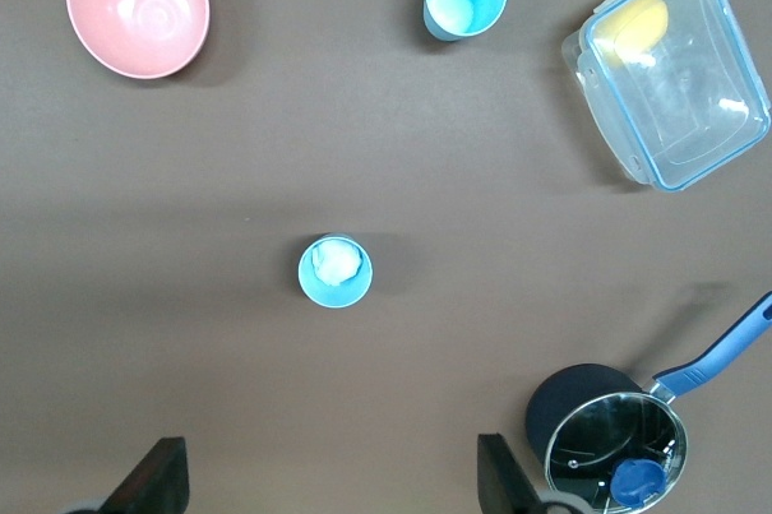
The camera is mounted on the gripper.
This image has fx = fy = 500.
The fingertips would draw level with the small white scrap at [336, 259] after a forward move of 430 millimeters.
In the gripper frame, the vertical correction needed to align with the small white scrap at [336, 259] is 13 millimeters up.
